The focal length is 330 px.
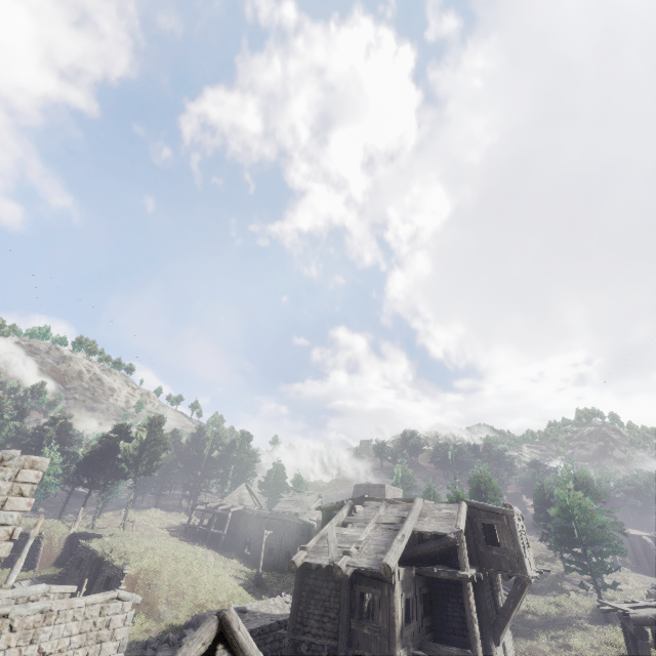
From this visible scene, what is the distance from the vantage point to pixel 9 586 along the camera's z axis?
24312 millimetres

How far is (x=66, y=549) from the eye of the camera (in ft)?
99.9

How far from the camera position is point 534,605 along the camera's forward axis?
27.1 meters

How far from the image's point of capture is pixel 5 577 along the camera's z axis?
85.7ft

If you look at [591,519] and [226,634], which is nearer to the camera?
[226,634]

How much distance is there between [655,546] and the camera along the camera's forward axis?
42094 mm

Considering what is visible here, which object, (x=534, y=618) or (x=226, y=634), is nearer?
(x=226, y=634)

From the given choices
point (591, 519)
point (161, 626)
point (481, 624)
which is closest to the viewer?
point (481, 624)

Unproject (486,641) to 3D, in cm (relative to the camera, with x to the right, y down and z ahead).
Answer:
(725, 1433, 1501)

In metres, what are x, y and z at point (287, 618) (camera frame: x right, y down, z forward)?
(-2.73, 19.60, 22.12)

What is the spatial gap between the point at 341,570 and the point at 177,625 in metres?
15.6

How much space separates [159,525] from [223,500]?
8.60 m

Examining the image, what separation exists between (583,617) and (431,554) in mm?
21660

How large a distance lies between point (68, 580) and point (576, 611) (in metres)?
40.8

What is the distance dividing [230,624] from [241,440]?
62.9 metres

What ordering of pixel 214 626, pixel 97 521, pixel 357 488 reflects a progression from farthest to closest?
pixel 97 521 → pixel 357 488 → pixel 214 626

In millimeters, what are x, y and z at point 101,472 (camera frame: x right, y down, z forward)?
(-28790, 18345, 41781)

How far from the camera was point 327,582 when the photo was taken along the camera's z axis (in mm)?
15328

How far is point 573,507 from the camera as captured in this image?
1133 inches

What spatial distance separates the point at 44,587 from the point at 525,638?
29.3 metres

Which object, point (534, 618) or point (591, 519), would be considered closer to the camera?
point (534, 618)

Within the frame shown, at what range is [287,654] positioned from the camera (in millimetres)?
14500

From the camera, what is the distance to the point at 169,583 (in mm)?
23484
